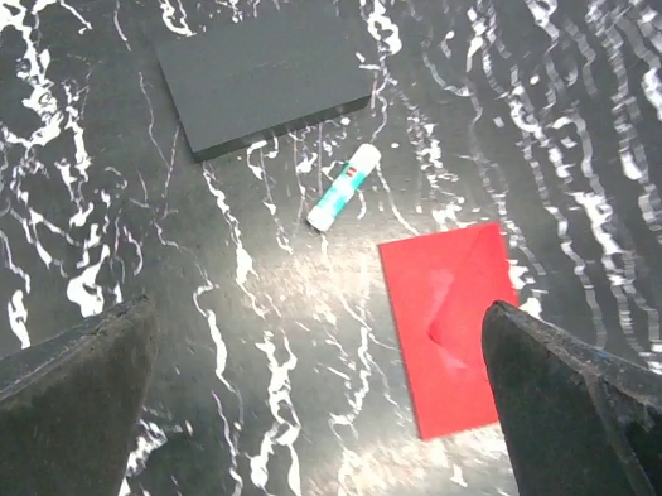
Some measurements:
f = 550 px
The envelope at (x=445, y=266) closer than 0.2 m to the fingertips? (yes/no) no
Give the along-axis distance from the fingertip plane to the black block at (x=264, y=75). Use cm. approximately 32 cm
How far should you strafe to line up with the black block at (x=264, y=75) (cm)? left by 5 cm
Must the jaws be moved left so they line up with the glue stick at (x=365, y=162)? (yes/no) no
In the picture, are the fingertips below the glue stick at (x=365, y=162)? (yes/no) yes
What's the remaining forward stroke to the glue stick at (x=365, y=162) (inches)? approximately 10 in
